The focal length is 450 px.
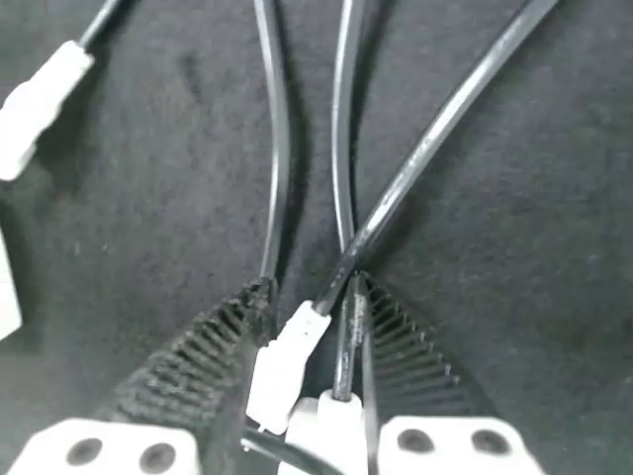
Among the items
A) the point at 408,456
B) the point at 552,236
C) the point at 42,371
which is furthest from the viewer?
the point at 42,371

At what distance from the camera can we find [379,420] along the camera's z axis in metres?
0.081

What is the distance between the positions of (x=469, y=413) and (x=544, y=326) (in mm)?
53

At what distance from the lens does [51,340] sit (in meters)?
0.149

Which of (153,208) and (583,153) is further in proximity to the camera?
(153,208)

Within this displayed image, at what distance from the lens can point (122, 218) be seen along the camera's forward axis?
13.3cm

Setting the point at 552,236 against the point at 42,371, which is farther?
the point at 42,371

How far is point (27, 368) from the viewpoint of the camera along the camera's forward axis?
0.505ft

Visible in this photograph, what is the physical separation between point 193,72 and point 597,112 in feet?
0.330

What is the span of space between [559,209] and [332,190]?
0.057 meters

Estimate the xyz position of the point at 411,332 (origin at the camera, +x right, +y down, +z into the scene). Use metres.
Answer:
(0.023, 0.022, 0.100)

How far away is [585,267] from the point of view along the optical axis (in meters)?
0.117

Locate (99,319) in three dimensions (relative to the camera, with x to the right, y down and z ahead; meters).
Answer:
(-0.067, 0.028, 0.144)

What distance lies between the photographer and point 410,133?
11.5 centimetres

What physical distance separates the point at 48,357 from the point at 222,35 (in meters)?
0.118

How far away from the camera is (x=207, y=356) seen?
96 mm

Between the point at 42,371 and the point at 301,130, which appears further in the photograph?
the point at 42,371

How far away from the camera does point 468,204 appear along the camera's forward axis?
0.384 ft

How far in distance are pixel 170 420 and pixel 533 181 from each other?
0.099 metres

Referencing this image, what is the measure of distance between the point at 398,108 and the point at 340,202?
28mm

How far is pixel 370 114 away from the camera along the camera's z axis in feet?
0.377

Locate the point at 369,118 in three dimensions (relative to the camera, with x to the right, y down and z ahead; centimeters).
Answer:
(1.5, -2.9, 11.5)

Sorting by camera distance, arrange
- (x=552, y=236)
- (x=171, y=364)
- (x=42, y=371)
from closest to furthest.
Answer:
1. (x=171, y=364)
2. (x=552, y=236)
3. (x=42, y=371)
